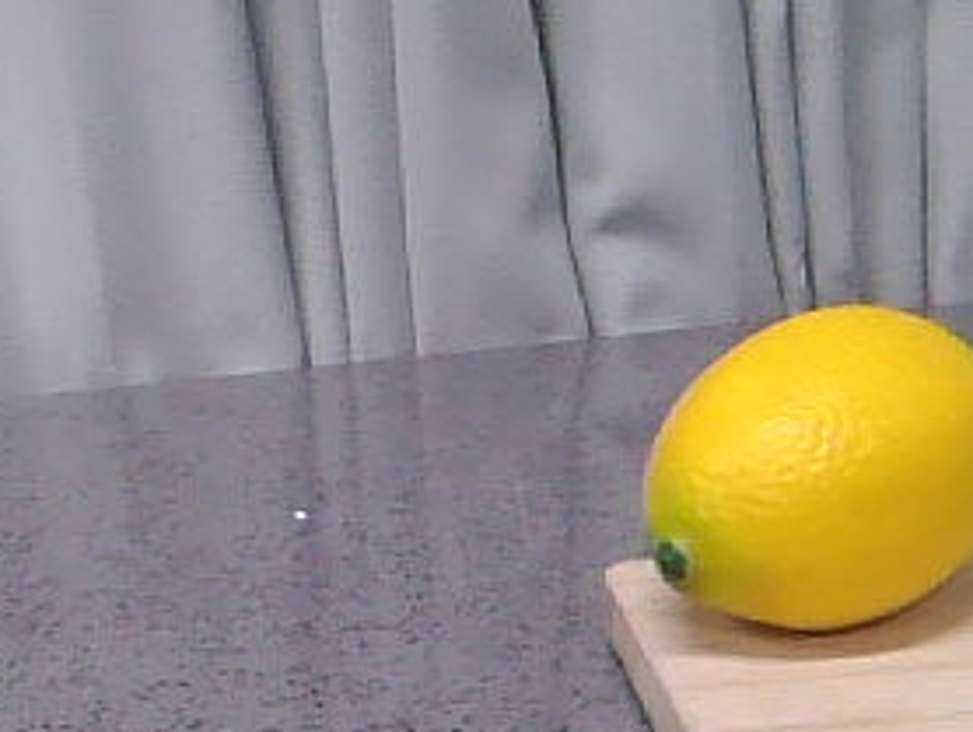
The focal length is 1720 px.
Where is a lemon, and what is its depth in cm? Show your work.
Pixel: (834, 467)
Edges: (831, 309), (831, 628)
Size in the image = 628 - 309 = 319 px
Physical size ≈ 6.9 cm
Distance = focal length * physical size / size in the image = 1720 * 6.9 / 319 = 37.2 cm
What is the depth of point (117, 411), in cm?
70.3
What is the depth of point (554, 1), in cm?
72.0
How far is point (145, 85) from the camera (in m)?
0.703
